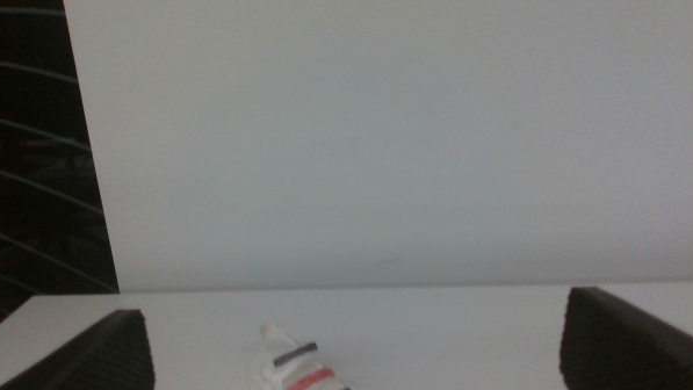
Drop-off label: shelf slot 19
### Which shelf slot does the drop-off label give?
Slot 19

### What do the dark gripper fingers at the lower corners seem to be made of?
They seem to be made of dark plastic or rubber.

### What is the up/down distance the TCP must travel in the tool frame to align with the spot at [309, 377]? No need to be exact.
183 millimeters down

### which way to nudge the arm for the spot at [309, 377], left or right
Left

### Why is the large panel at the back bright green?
The panel at the back isn't green; it's a plain pale grey or white.

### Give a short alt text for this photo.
Striped whitish object between two gripper fingers

